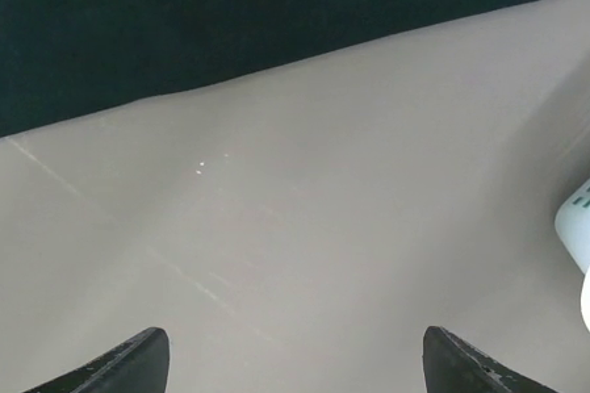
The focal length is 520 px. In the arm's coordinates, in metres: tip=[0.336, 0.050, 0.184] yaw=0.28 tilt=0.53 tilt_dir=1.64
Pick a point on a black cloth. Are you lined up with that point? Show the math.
Black cloth: pixel (11, 40)
Where the gripper would land: (262, 201)
Gap right in the picture ≈ -0.126 m
Gap up in the picture ≈ 0.086 m
Picture right, in the arm's axes = (cos(yaw), sin(yaw)) = (cos(0.28), sin(0.28)) = (0.961, 0.276)
Picture up, in the arm's axes = (-sin(yaw), cos(yaw)) = (-0.276, 0.961)
Move = gap right × picture right + gap up × picture up = -0.126 × (0.961, 0.276) + 0.086 × (-0.276, 0.961) = (-0.145, 0.048) m
Goal = tip + move = (0.336, 0.050) + (-0.145, 0.048) = (0.191, 0.098) m
Distance to move = √((-0.145)² + 0.048²) = 0.153 m
Lined up (within 0.02 m)? 0.153 ≥ 0.02, so no
